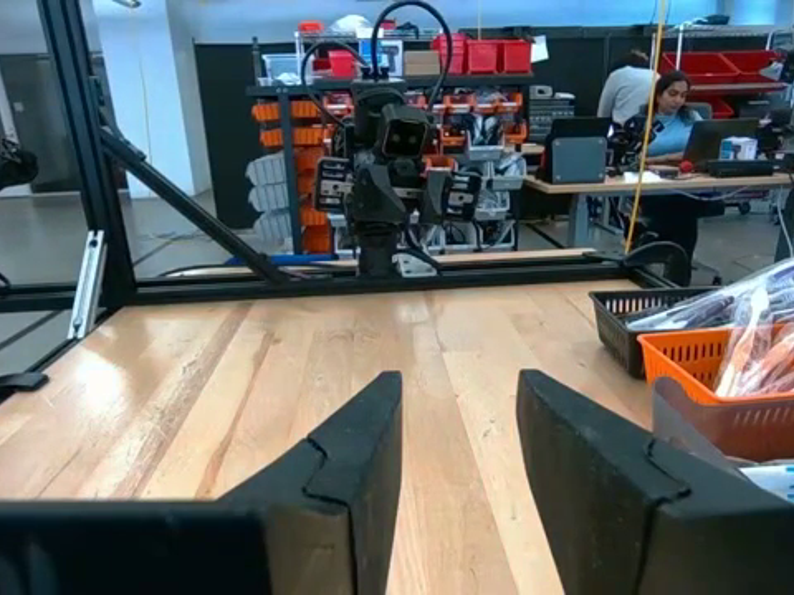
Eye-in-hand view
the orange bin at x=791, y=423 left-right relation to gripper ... right
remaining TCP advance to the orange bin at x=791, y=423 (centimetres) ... 21
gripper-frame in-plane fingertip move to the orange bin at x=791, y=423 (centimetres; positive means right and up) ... (25, -15)
